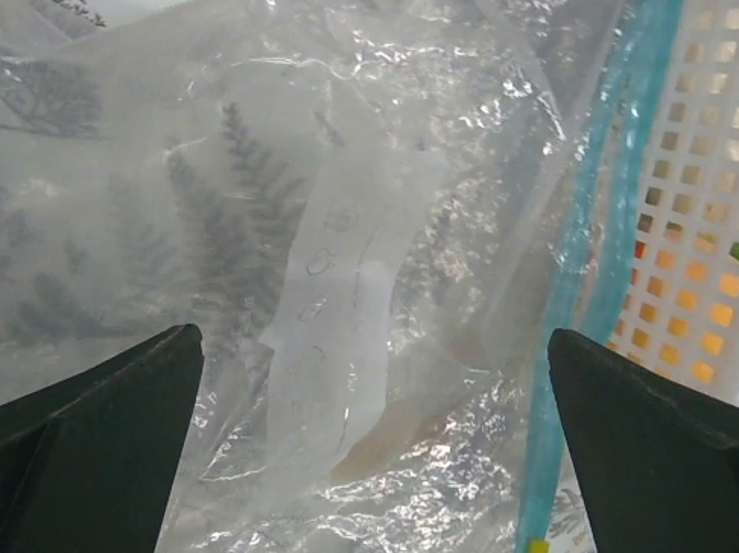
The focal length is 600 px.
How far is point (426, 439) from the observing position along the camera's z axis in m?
0.27

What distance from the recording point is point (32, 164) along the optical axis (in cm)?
14.7

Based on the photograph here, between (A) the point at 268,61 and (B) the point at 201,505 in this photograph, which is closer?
(A) the point at 268,61

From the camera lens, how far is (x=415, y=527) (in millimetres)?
284

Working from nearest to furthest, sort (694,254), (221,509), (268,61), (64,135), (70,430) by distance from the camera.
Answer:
(70,430)
(64,135)
(268,61)
(221,509)
(694,254)

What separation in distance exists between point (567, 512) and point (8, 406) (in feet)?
1.17

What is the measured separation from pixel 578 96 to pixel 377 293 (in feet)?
0.41

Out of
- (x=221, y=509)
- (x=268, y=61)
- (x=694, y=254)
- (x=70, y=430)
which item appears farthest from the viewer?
(x=694, y=254)

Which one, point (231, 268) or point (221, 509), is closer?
point (231, 268)

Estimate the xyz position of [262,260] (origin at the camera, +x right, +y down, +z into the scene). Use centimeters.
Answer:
(-3.4, -0.5, 19.2)

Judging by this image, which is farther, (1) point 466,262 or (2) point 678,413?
(1) point 466,262

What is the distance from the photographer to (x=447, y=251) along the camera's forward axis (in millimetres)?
239

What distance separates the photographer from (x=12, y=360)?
15.9cm

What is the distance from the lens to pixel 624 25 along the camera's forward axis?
0.25 meters

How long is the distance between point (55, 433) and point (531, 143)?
21.2 centimetres

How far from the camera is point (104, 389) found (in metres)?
0.10

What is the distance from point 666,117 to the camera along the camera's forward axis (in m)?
0.25

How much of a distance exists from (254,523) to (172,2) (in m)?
0.18

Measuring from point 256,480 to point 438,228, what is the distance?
0.12 m

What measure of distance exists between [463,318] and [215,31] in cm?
15.2

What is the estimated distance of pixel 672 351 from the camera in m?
0.26

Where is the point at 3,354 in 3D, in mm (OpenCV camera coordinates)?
(-96, 21, 157)

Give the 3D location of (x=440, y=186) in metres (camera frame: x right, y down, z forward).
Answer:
(0.027, -0.034, 0.225)
